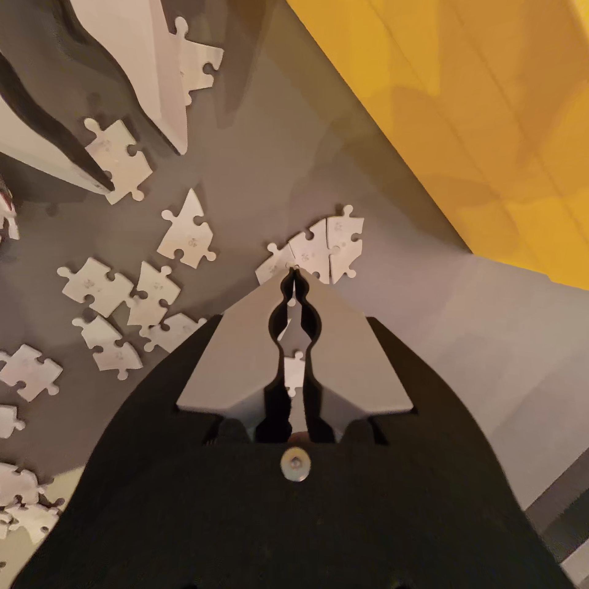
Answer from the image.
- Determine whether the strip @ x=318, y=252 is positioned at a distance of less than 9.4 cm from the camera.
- no
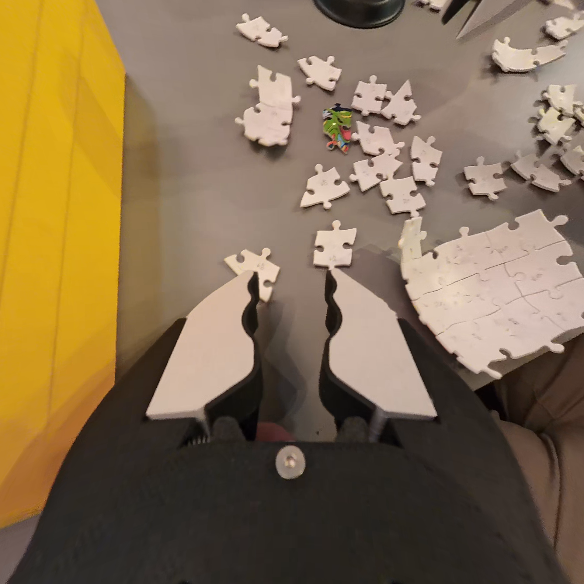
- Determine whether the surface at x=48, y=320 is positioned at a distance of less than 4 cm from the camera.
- no
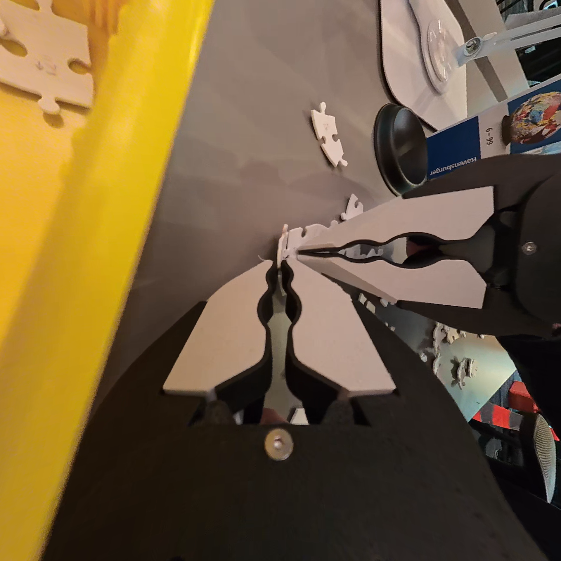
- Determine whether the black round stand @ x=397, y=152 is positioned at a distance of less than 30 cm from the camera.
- yes
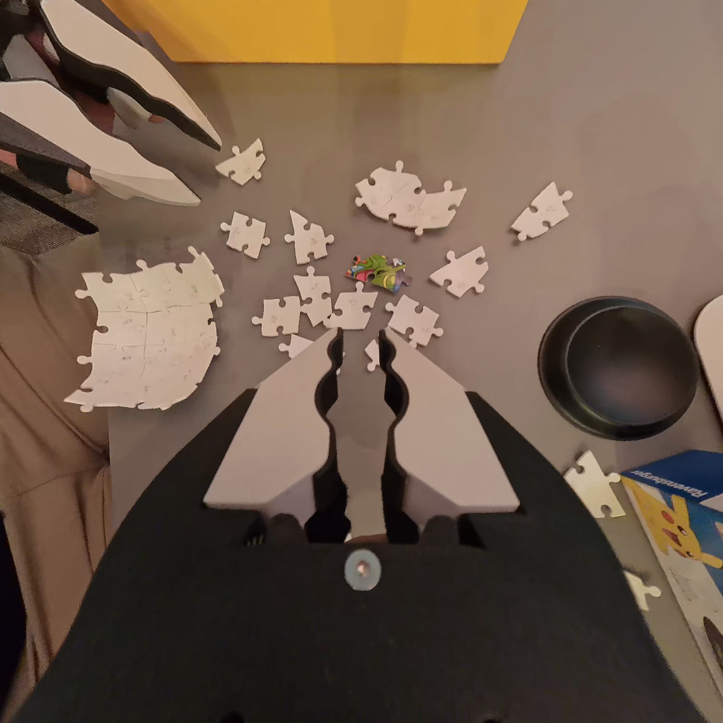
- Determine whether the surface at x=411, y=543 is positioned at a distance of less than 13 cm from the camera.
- no
